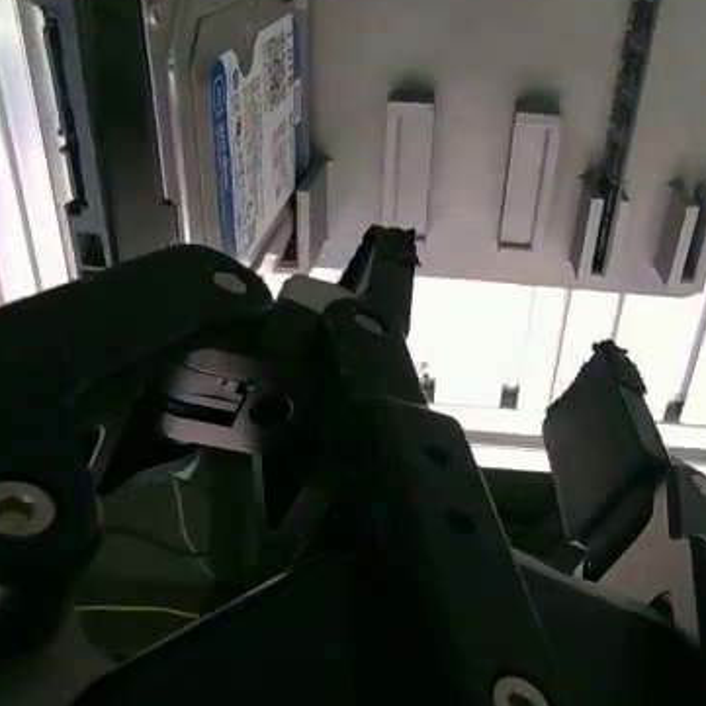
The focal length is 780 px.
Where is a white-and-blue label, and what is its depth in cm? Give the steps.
Position in the image: (257, 108)
Endpoints: (255, 42), (255, 259)
Size in the image = 259 - 42 = 217 px
Physical size ~ 6.1 cm
Distance from the camera = focal length * physical size / size in the image = 780 * 6.1 / 217 = 21.9 cm
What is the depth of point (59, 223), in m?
0.333
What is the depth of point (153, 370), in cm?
8.8
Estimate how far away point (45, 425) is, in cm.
7.1
